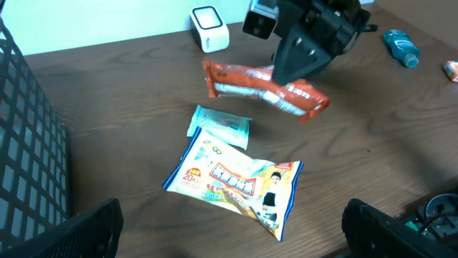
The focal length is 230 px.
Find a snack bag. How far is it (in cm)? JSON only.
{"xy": [232, 79], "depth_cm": 28.7}
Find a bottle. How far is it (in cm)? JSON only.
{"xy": [404, 50], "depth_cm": 70.6}
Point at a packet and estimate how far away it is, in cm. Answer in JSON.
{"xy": [245, 185], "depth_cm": 39.7}
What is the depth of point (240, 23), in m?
0.816
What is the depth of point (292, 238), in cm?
38.3
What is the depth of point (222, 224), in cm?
38.9
